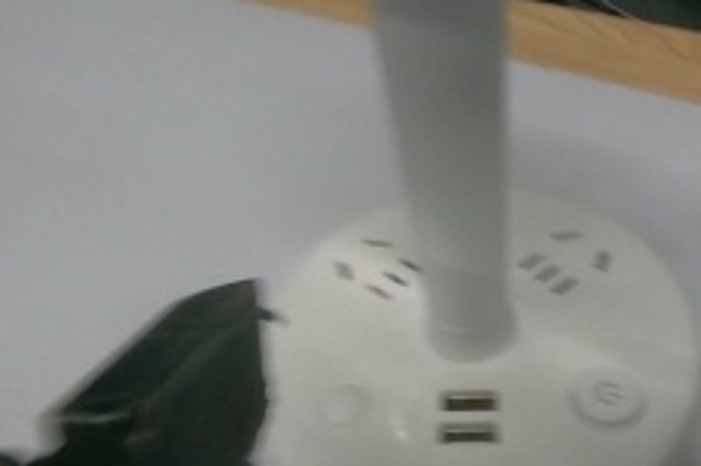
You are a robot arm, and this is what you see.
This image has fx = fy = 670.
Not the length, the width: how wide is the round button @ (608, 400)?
~0.017 metres.
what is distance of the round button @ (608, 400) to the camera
~0.154 metres.
